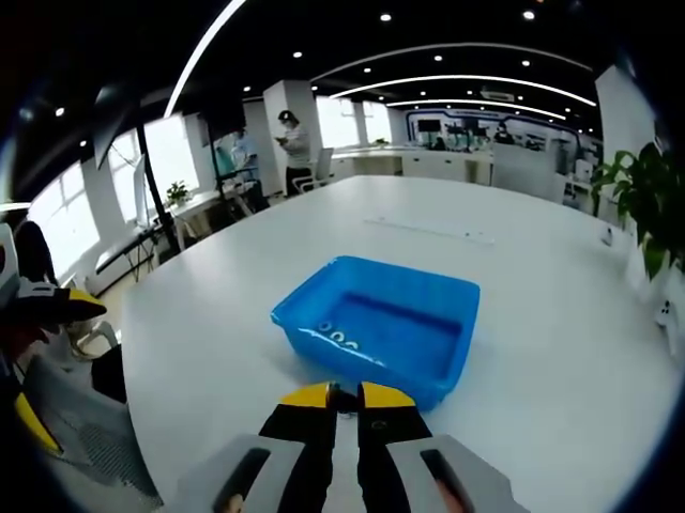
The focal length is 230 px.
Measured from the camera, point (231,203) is 1.922 meters away.
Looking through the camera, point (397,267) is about 0.236 meters away.
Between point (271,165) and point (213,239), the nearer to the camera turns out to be point (213,239).
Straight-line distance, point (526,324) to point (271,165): 4.652 meters.
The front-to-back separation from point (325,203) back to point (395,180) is 0.221 meters.
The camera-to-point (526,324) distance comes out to 0.197 meters.
